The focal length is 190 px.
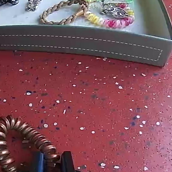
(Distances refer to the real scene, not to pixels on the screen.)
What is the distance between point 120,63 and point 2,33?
0.389 feet

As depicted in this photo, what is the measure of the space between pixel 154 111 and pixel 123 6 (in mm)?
138

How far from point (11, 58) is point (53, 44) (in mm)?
48

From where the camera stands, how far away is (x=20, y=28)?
0.513 ft

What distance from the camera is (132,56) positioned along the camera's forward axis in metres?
0.172

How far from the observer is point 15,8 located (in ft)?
0.757

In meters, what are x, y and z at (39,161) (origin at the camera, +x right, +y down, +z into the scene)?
(-0.026, 0.043, 0.097)

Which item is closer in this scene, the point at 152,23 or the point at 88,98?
the point at 88,98

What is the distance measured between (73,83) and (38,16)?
4.34 inches

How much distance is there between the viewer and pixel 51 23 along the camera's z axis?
0.195m

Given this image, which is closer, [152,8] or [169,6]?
[152,8]

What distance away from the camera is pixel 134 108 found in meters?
0.153

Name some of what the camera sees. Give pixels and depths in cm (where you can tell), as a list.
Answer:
- copper spiral hair tie [7, 137]
- braided bracelet [62, 11]
- grey tray [49, 44]: 17.2 cm
- pink-yellow tie [110, 22]

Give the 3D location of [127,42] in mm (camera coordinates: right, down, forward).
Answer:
(37, -39, 159)

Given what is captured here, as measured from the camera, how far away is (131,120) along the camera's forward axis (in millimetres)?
146

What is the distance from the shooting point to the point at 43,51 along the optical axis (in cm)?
18.4

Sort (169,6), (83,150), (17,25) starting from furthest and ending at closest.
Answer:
(169,6) → (17,25) → (83,150)

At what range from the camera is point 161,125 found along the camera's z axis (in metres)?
0.145
